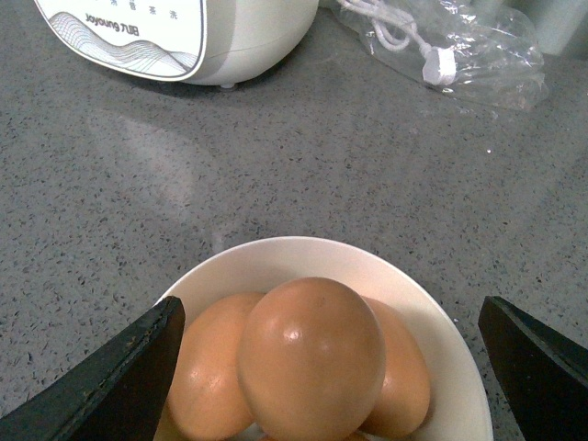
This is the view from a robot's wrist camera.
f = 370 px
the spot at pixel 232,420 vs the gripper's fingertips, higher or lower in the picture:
lower
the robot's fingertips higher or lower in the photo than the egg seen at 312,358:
higher
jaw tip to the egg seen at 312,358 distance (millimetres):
17
